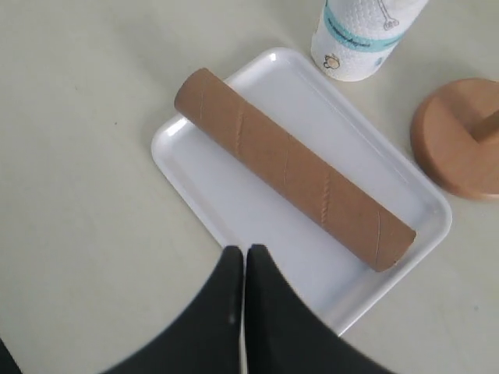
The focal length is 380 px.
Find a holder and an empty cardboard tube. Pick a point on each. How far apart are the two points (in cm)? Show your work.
Holder: pixel (460, 141), depth ≈ 38.2 cm
Empty cardboard tube: pixel (292, 167), depth ≈ 34.1 cm
Offset in the image plane ≈ 17.1 cm
Depth offset = 38.2 − 34.1 = 4.1 cm
Straight-line distance = √(offset in the image plane² + depth offset²) = √(17.1² + 4.1²) = 17.6 cm
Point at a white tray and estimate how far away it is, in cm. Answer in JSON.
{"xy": [226, 210], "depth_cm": 37.9}
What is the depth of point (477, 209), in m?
0.383
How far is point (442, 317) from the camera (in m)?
0.354
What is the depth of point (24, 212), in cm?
37.9
